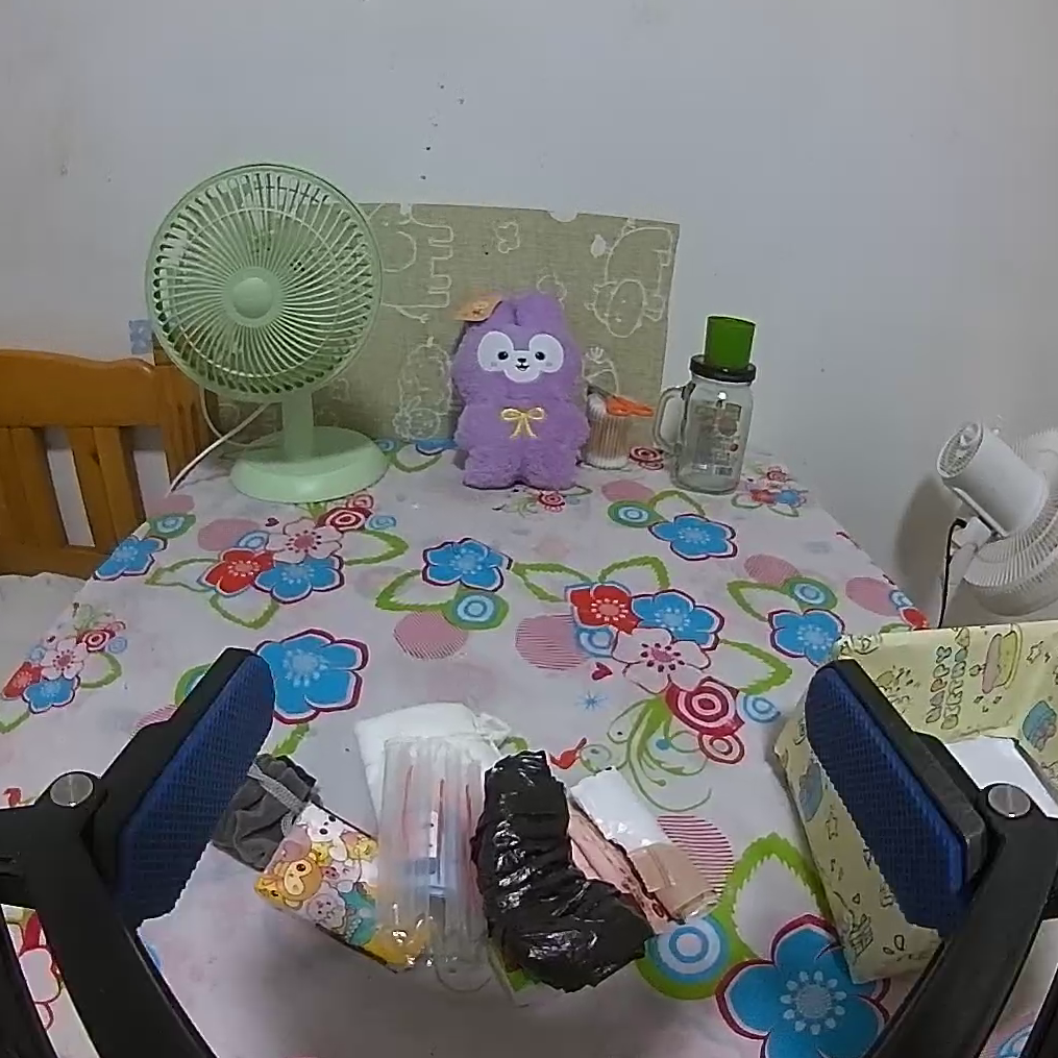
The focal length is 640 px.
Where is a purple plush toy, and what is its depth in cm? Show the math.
Pixel: (520, 426)
Opposite edges: (460, 395), (583, 389)
Size in the image = sqrt((583 - 460)^2 + (395 - 389)^2) = 123 px
Real size ≈ 13.2 cm
Depth = focal length * real size / size in the image = 640 * 13.2 / 123 = 68.7 cm
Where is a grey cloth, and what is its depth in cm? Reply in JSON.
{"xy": [277, 789], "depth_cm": 25.8}
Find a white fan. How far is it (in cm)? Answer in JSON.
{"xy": [1041, 501], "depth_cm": 67.2}
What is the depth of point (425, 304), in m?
0.73
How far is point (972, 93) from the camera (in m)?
0.63
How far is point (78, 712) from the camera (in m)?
0.31
